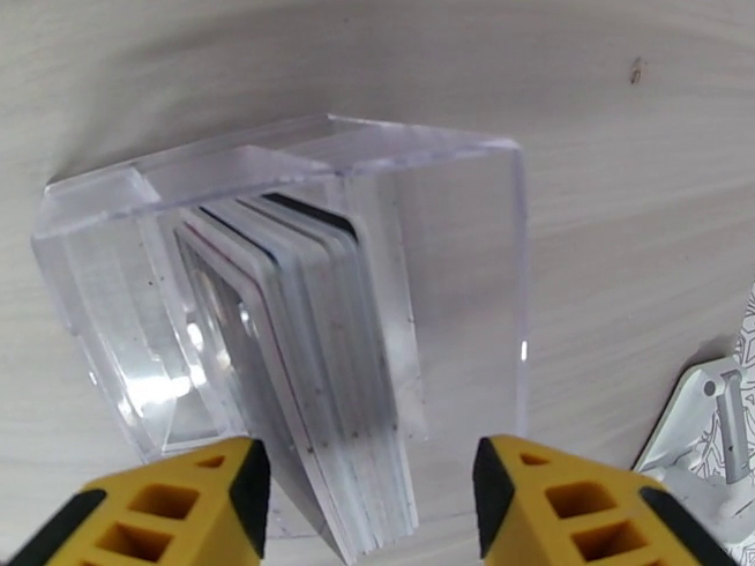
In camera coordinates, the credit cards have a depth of 8 centimeters.
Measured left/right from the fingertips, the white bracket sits 19 centimeters to the right.
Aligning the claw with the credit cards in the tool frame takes 1 centimeter to the left and 3 centimeters up.
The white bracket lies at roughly 23 centimeters from the camera.
